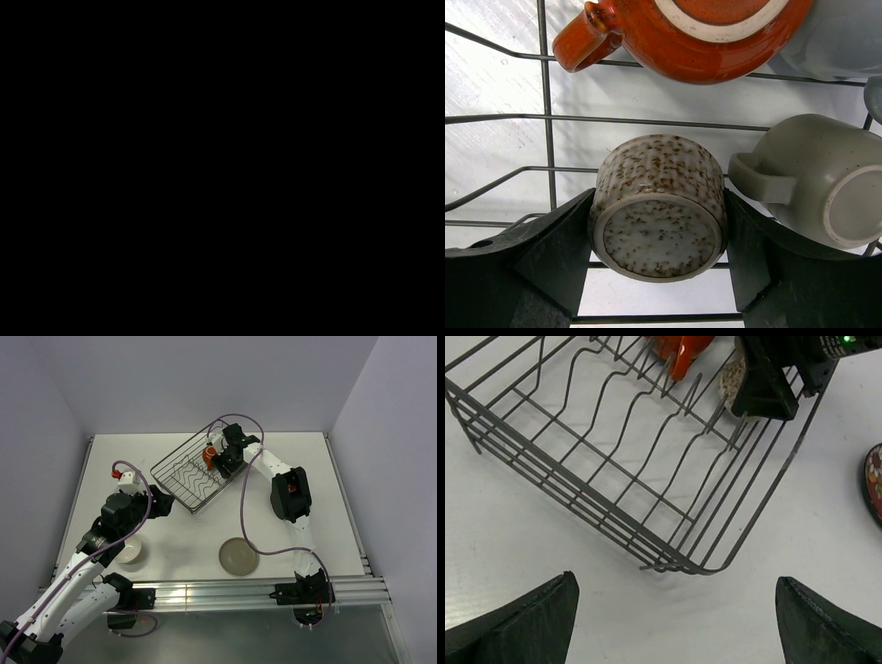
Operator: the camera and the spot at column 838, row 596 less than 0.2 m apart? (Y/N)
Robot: N.
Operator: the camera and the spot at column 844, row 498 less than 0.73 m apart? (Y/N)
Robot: Y.
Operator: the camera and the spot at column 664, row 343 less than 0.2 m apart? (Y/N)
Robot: N.
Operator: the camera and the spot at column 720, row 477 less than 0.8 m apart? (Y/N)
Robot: Y.
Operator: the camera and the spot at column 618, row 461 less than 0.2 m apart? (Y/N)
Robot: N.
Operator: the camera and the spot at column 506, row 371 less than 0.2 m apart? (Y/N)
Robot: N.
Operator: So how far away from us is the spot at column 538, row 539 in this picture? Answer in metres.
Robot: 0.36 m.
